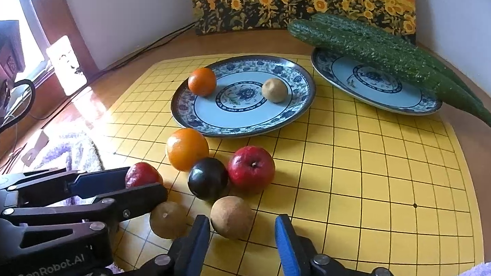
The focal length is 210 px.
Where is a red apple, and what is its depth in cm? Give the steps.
Position in the image: (251, 167)
Edge pixels: (231, 158), (272, 179)
Size in pixels = √((272 − 231)² + (179 − 158)²) = 46 px
Real size ≈ 2.9 cm
Depth = focal length × real size ÷ size in pixels = 210 × 2.9 ÷ 46 = 13.2 cm
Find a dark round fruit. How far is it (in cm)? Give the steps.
Position in the image: (208, 176)
Edge pixels: (198, 198), (217, 159)
Size in pixels = √((217 − 198)² + (198 − 159)²) = 43 px
Real size ≈ 2.9 cm
Depth = focal length × real size ÷ size in pixels = 210 × 2.9 ÷ 43 = 14.2 cm
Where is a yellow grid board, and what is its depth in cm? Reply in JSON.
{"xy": [376, 185], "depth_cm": 13.2}
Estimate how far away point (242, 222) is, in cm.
11.6
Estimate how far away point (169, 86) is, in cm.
26.1
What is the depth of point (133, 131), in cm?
21.5
